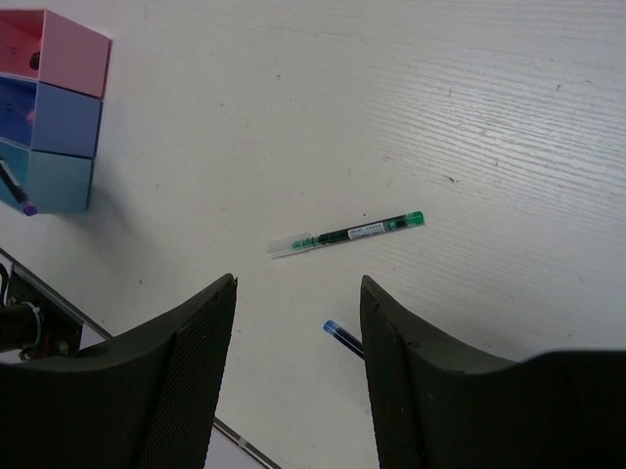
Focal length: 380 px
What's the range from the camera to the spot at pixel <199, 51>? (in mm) 389 millimeters.
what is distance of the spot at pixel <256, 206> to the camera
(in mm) 359 millimeters.
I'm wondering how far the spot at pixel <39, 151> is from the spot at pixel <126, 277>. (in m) 0.171 meters.
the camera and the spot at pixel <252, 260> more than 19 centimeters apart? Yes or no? Yes.
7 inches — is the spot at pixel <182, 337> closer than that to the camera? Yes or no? Yes.
